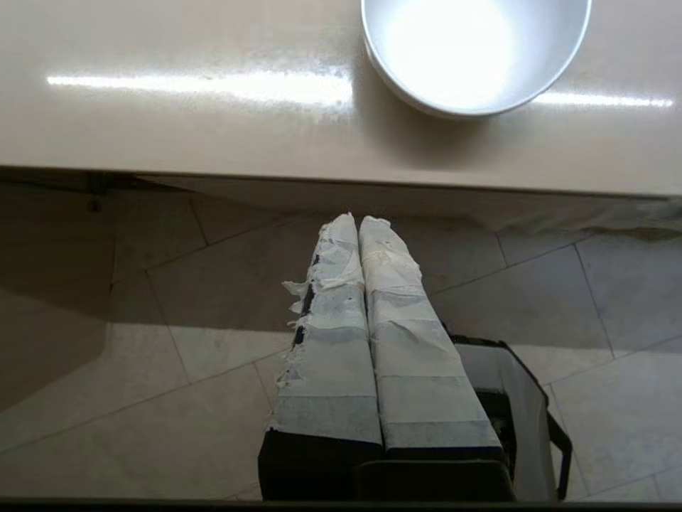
the spot at pixel (49, 30) z distance from camera (mm) ... 289
depth to the spot at pixel (38, 244) (mm) ... 851
range the dish at (474, 53) to the spot at pixel (114, 38) (mm) ... 225
nearest pick (the spot at pixel (162, 389), the dish at (474, 53)) ... dish at (474, 53)
the spot at pixel (681, 433) or the spot at pixel (192, 48) farther away ... spot at pixel (681, 433)
